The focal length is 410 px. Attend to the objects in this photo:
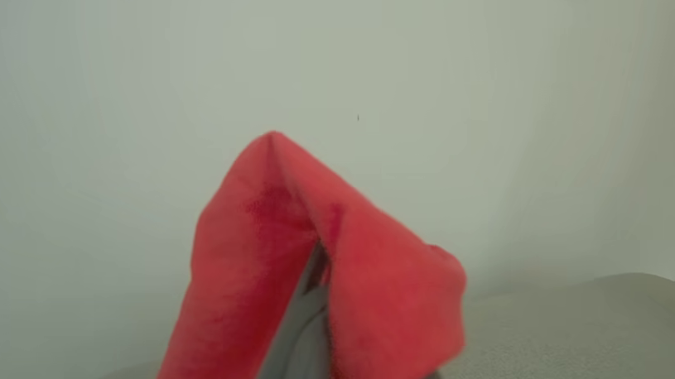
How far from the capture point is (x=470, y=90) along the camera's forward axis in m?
0.800

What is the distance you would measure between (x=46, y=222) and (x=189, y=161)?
0.751 ft

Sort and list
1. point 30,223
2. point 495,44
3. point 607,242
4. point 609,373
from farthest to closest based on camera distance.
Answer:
1. point 607,242
2. point 495,44
3. point 30,223
4. point 609,373

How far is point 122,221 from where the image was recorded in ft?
2.107

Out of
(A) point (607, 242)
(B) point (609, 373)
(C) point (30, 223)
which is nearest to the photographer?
(B) point (609, 373)

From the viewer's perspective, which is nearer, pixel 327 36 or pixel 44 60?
pixel 44 60

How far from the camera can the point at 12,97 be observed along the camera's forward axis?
528 millimetres

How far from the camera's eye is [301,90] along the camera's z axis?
2.216ft

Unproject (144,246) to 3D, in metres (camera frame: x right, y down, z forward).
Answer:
(-0.324, 0.095, 0.673)

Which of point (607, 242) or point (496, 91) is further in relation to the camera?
point (607, 242)

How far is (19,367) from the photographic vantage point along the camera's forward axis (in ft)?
2.168

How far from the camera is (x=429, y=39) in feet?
2.388

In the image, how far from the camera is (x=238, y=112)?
0.651m

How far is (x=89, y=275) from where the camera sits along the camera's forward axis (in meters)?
0.653

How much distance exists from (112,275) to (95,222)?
10.3 centimetres

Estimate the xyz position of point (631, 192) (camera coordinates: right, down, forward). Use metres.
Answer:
(0.817, 0.009, 1.148)

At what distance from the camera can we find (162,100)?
0.602m

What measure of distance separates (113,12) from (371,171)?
1.567ft

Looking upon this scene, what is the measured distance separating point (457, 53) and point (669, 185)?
92.4 centimetres

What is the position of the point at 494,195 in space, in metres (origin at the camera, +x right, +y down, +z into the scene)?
(0.355, 0.015, 0.942)

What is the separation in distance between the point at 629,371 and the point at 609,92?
0.668 m

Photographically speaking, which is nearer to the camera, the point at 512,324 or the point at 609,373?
the point at 609,373

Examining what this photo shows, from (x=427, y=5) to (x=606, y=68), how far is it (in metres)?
0.489
